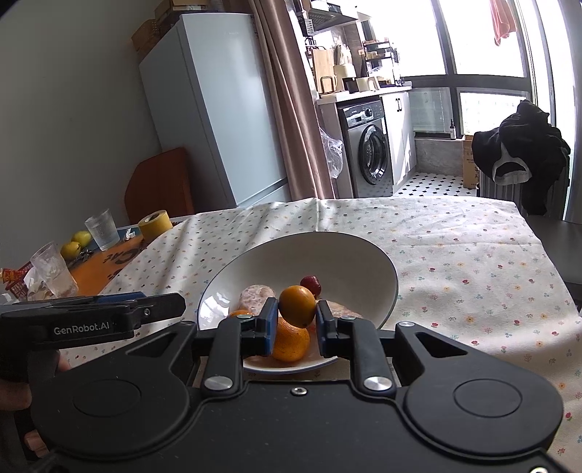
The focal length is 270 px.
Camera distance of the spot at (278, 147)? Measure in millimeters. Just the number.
1220

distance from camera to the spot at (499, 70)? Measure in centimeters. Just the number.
154.6

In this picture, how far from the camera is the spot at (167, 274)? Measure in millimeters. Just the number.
402

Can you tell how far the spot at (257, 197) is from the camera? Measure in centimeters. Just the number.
117.5

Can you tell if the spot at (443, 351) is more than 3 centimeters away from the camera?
yep

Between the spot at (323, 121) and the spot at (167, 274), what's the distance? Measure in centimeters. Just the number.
134.6

